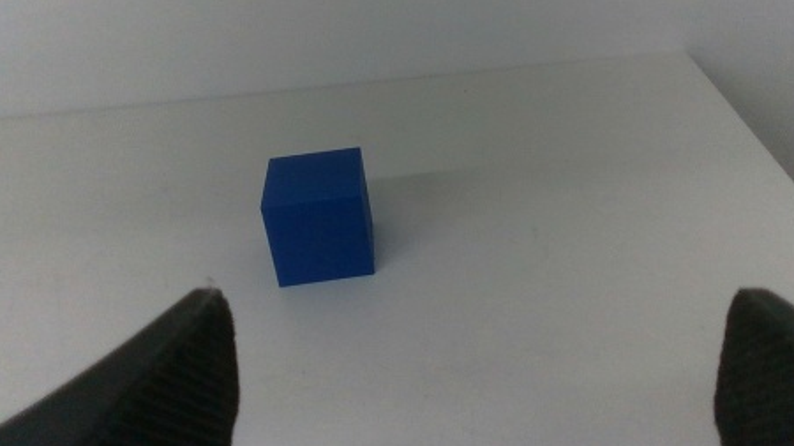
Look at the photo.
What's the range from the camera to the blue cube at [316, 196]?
Close to 15.5 in.
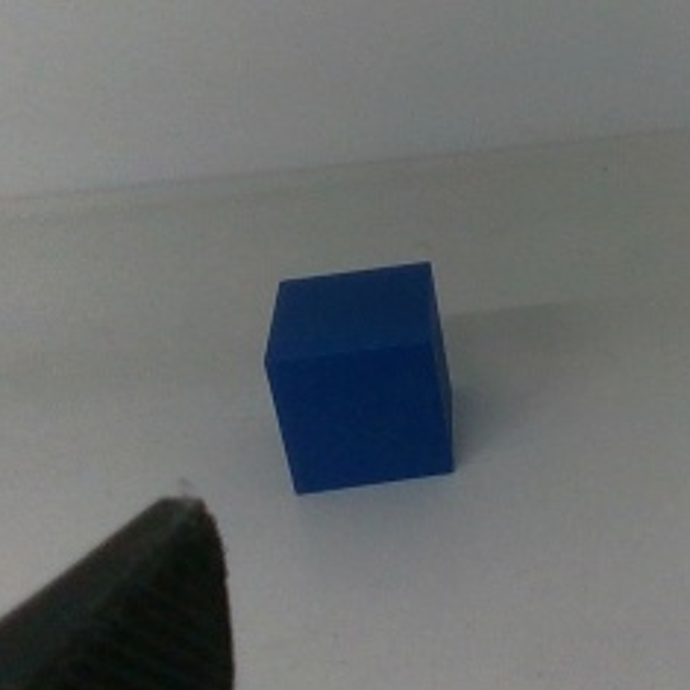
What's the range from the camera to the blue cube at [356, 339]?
Close to 15.6 in.
